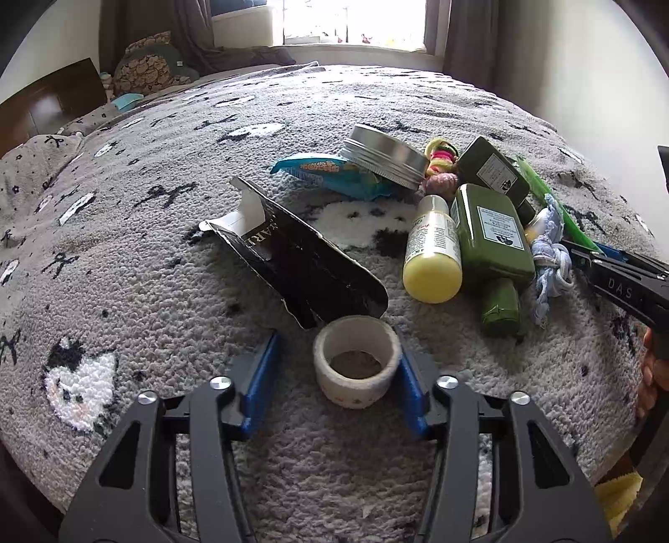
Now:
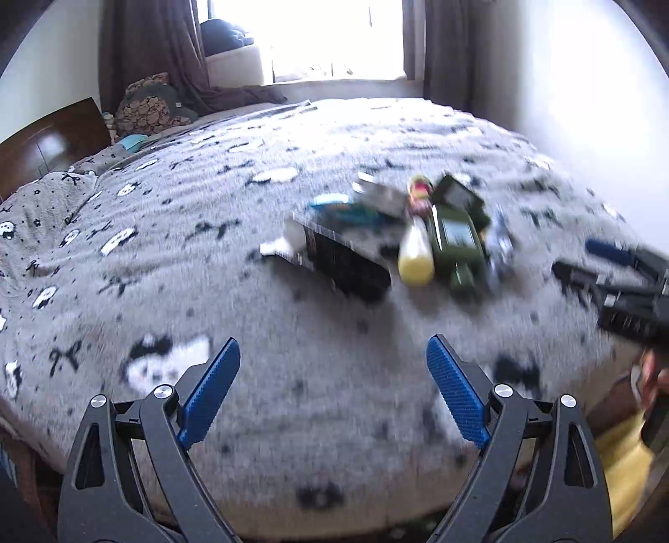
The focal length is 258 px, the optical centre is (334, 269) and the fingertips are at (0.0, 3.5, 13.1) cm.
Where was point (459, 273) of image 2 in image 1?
[498, 292]
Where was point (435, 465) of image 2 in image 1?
out of view
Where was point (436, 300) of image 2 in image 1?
[455, 331]
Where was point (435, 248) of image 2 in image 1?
[464, 248]
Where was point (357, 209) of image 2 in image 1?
[350, 173]
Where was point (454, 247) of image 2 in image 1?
[493, 250]
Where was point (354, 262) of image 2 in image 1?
[332, 261]
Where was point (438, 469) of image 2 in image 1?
out of view
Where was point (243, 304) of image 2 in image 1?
[162, 308]
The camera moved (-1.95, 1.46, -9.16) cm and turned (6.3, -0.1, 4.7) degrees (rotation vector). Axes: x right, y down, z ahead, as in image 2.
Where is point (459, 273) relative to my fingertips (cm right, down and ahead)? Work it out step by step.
In image 1: (498, 292)
Lens distortion: too large to triangulate
Depth by eye ≈ 20.3 cm
Right of the camera ≈ 10.7 cm
Down from the camera ≈ 0.4 cm
From the fingertips = (right, down, depth) − fingertips = (10.7, 0.4, 20.3) − (0.0, 3.5, 13.1) = (10.7, -3.1, 7.2) cm
Would closing now pinch that exact spot? no
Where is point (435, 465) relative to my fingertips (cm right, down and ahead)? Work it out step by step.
In image 1: out of view, so can't triangulate
Depth by eye ≈ 12.0 cm
Right of the camera ≈ 6.4 cm
Down from the camera ≈ 12.7 cm
From the fingertips = (right, down, depth) − fingertips = (6.4, 12.7, 12.0) − (0.0, 3.5, 13.1) = (6.4, 9.2, -1.1) cm
Would closing now pinch that exact spot? no
